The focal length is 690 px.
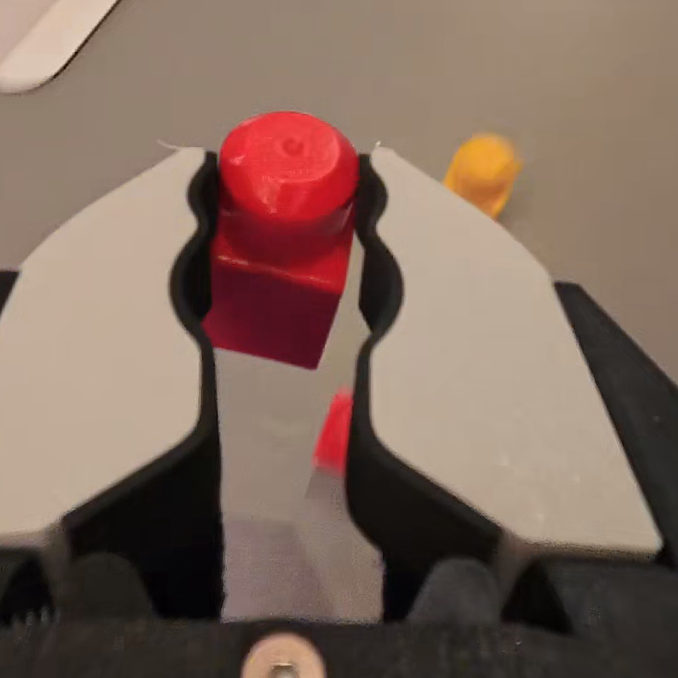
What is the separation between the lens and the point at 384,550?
0.272 feet

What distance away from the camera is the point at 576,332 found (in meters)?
0.09

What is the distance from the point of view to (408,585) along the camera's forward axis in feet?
1.07

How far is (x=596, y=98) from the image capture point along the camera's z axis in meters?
0.39

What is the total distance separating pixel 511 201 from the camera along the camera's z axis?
1.232 feet

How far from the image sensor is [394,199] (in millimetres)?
109

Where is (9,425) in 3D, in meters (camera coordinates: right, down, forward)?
(-0.035, 0.008, 0.073)

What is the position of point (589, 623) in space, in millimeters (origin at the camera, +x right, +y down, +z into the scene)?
(20, 22, 64)

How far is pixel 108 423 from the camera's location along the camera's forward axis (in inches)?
2.91

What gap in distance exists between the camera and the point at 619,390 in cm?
8.3

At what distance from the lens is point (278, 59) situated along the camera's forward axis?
40.1 cm
